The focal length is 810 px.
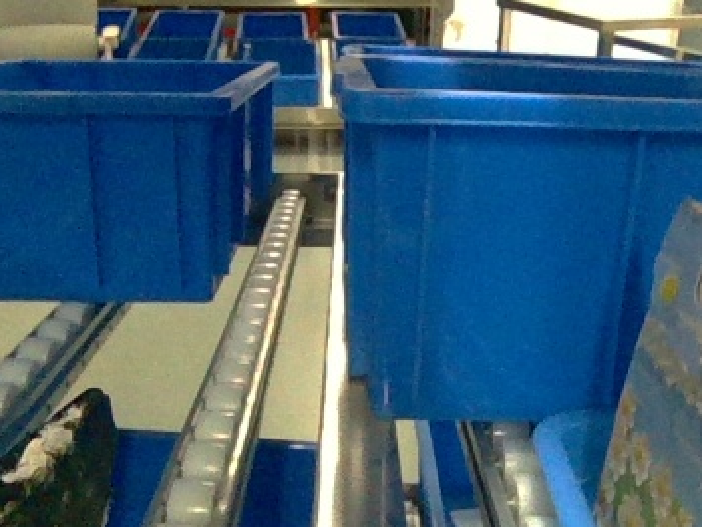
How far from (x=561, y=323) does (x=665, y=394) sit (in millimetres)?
95

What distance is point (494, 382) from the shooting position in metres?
0.412

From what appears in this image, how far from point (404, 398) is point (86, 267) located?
340mm

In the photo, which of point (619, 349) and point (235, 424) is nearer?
point (619, 349)

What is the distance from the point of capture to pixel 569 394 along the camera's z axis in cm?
41.5

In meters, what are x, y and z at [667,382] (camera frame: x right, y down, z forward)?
(0.123, 0.047, 0.308)

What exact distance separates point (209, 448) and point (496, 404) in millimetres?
160

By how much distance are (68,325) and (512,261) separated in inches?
14.87

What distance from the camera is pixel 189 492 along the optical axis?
41.1 cm

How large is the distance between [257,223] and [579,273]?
582mm

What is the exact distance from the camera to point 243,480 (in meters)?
0.454

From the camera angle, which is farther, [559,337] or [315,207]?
[315,207]

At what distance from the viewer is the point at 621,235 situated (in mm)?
384

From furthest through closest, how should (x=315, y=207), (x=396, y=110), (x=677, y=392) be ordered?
1. (x=315, y=207)
2. (x=396, y=110)
3. (x=677, y=392)

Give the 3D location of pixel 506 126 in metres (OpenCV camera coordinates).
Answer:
(0.071, -0.063, 0.361)

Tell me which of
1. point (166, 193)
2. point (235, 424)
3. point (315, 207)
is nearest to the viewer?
point (235, 424)

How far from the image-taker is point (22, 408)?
1.709ft

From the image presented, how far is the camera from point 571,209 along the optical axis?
38.0 cm

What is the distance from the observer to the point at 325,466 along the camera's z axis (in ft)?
1.286

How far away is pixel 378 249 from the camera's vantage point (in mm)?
389

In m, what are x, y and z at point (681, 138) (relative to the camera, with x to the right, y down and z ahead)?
(0.155, -0.059, 0.368)

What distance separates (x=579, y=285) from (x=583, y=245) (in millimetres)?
21

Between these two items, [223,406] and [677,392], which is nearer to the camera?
[677,392]
